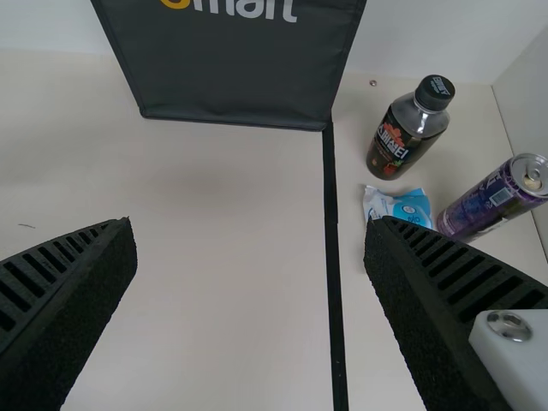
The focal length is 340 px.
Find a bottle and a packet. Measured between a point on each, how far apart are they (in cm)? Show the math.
Bottle: pixel (402, 138), depth ≈ 41.9 cm
Packet: pixel (398, 206), depth ≈ 43.0 cm
Difference in the image plane ≈ 8.6 cm
Depth difference = 43.0 - 41.9 = 1.1 cm
Distance = √(difference in the image plane² + depth difference²) = √(8.6² + 1.1²) = 8.7 cm
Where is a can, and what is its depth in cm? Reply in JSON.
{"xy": [492, 201], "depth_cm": 38.1}
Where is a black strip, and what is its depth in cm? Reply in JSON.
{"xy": [333, 258], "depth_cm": 45.1}
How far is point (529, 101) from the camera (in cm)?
52.6
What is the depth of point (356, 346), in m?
0.407
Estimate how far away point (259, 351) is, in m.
0.395
